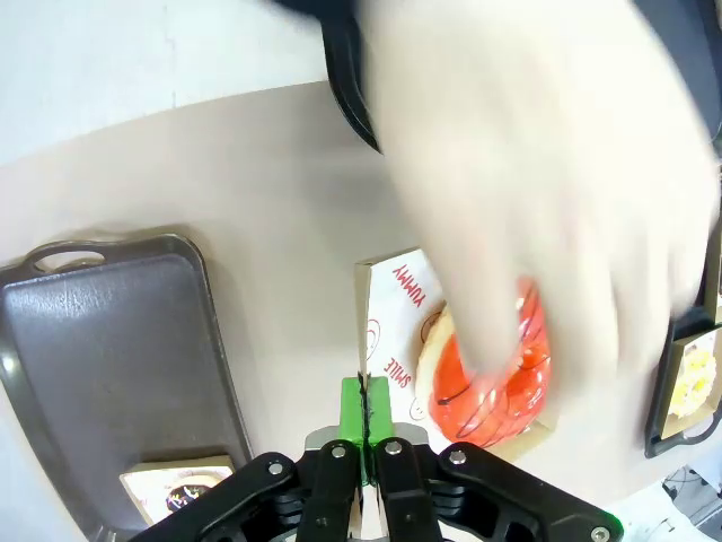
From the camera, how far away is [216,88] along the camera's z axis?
11.96 inches

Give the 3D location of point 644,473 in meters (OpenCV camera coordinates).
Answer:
(0.442, 0.306, 0.472)

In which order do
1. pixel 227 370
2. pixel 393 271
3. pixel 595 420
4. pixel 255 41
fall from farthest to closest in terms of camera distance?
pixel 595 420, pixel 227 370, pixel 255 41, pixel 393 271

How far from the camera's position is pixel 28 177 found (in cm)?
29.6

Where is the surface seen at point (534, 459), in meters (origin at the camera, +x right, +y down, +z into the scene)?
(0.207, 0.218, 0.425)

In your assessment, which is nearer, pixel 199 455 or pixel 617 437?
pixel 199 455

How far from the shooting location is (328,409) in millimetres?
378

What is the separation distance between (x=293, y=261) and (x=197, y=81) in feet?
0.582

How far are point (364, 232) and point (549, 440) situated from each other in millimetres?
329

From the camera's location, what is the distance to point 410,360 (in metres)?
0.166

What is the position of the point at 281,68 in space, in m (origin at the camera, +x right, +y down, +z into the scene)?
(-0.066, -0.173, 0.306)

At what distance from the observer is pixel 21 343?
32.7 cm

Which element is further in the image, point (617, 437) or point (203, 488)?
point (617, 437)

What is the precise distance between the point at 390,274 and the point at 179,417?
1.048 feet

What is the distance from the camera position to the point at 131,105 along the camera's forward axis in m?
0.298

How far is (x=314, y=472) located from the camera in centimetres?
9.7

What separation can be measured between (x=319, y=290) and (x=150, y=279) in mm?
153

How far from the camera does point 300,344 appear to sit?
35.9cm

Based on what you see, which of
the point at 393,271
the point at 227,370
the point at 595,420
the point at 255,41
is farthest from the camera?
the point at 595,420

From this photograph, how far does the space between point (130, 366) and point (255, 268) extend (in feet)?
0.535

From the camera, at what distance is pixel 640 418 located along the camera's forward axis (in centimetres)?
43.7

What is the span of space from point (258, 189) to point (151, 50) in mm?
167

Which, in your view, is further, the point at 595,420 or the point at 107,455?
the point at 595,420
